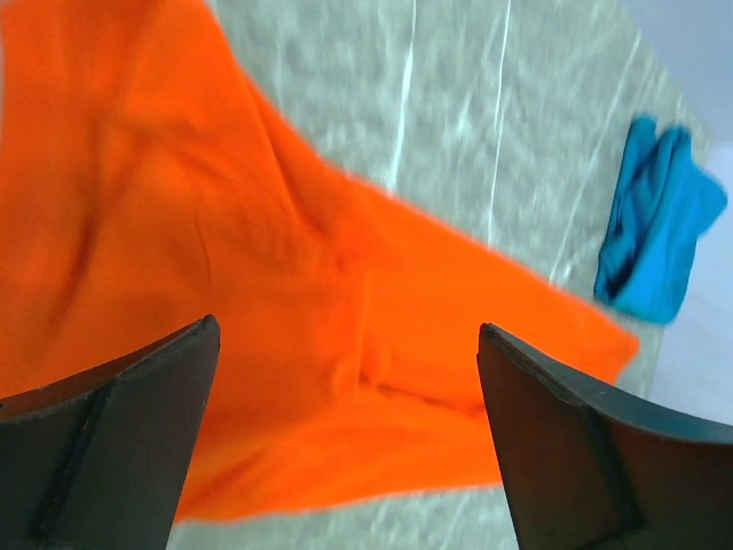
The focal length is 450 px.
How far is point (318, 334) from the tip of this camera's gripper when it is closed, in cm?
11.7

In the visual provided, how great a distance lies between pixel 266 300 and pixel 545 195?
294mm

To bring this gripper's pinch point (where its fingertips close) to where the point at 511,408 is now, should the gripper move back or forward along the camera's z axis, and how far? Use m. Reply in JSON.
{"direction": "back", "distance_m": 0.035}

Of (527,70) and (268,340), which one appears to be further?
(527,70)

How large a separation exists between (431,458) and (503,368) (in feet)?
0.865

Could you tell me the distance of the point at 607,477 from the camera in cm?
6.9

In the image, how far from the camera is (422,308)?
1.054 feet

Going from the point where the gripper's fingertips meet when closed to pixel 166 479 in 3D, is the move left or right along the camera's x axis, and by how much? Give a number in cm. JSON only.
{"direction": "left", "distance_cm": 4.4}

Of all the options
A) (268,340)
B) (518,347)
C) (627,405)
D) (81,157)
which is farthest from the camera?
(268,340)

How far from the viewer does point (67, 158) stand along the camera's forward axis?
0.569ft

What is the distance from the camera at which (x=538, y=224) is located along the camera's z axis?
41.5 centimetres

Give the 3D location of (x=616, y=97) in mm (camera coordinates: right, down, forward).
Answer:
(269, -192, 473)

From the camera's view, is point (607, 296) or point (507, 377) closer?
point (507, 377)

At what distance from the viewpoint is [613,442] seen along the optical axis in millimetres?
68

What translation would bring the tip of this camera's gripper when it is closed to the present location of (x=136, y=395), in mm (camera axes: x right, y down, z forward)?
(-44, 8, -52)

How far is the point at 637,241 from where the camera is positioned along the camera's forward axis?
49.3cm

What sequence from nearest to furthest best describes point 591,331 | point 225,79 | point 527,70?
point 225,79, point 527,70, point 591,331

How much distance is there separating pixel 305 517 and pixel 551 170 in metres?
0.355

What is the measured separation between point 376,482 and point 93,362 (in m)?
0.204

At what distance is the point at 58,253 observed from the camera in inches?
7.03

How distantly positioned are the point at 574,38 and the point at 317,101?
291 millimetres

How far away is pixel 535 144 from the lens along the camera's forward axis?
39.1 cm

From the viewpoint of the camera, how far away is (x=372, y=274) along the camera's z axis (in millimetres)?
281

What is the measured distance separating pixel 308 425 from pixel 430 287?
4.99 inches

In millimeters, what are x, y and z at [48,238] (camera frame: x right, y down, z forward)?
(-125, -15, 176)

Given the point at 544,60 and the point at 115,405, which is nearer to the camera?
the point at 115,405

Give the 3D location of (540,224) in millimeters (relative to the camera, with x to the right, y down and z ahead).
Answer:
(163, -50, 417)
